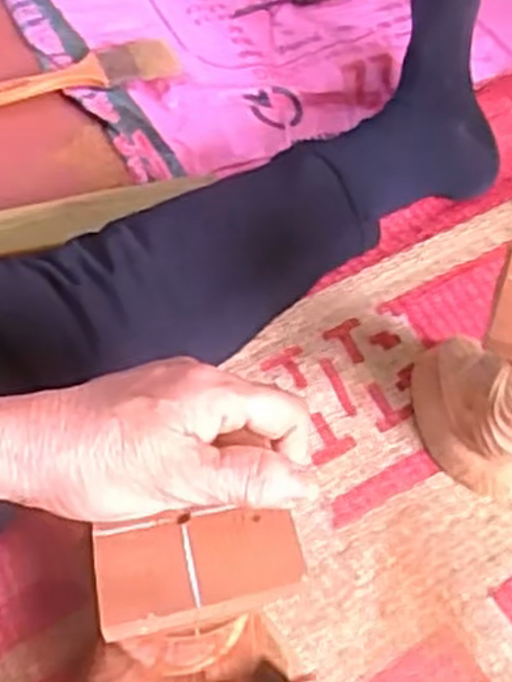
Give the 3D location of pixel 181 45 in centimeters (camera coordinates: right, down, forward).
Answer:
(-6.3, -25.4, 75.5)

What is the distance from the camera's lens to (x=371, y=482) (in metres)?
0.56

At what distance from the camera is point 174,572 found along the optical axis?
342 mm

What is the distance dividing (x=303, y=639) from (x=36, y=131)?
0.43m

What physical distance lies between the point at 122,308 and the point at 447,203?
0.987 feet

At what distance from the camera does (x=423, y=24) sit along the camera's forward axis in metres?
0.65

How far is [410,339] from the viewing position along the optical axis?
60.4cm

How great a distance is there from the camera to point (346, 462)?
561mm

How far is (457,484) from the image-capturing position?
0.56m

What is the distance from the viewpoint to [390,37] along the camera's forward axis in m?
0.78

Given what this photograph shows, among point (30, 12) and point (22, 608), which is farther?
point (30, 12)

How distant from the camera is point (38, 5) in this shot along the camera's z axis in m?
0.78

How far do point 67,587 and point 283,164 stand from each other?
12.03 inches

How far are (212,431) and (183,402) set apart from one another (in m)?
0.02

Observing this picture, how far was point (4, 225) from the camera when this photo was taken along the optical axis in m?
0.61

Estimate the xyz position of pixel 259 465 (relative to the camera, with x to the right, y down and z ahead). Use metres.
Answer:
(0.002, 0.048, 0.350)

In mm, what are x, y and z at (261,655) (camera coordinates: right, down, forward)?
(3, 151, 440)

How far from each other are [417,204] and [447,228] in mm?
32

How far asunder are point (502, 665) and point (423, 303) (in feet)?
0.79
